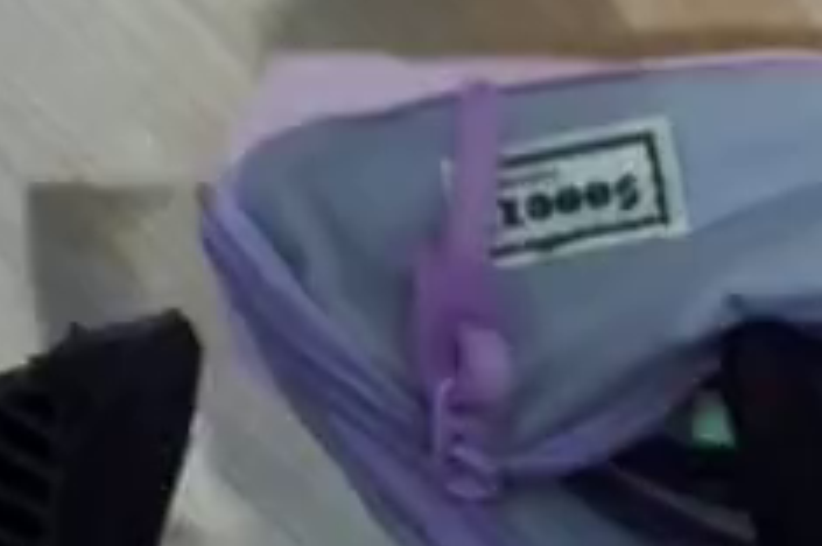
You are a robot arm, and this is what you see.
[request] Give an estimate of the overall length of the small white label at (592, 180). Give it in centimetres. Digits only.
[reply] 3.0
[request] From where this photo was taken, how far away is the bag at (498, 229), in centimetres? Digits only.
[reply] 20.7
[request] Please determine how far apart the bag at (498, 229) and the small white label at (592, 180) are. Give it in centimetres. Digits only.
[reply] 1.7
